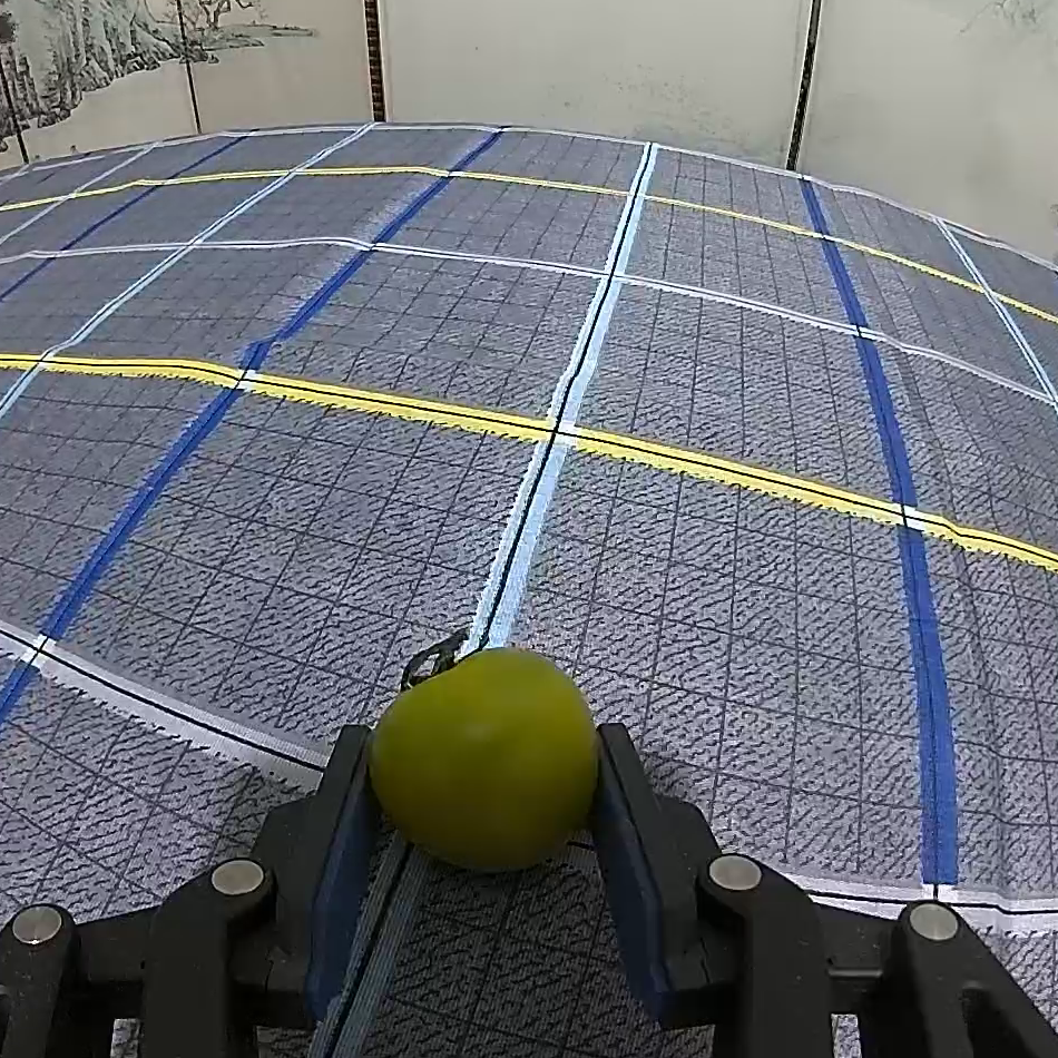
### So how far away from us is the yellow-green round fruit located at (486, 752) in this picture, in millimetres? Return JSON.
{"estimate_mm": 98}

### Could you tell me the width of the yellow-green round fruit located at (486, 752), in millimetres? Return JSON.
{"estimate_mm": 35}

